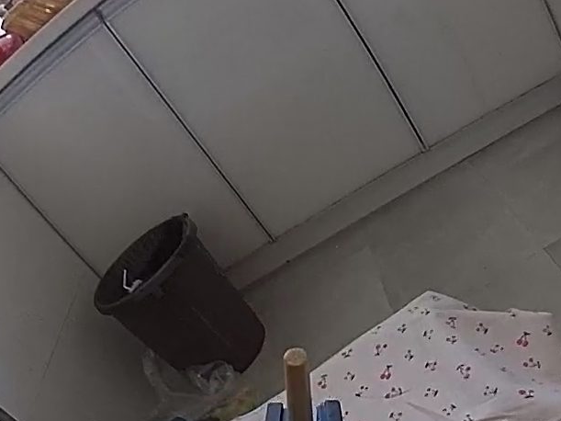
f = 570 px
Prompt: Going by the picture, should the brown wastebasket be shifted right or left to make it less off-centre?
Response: Right

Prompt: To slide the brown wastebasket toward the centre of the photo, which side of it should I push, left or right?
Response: Left

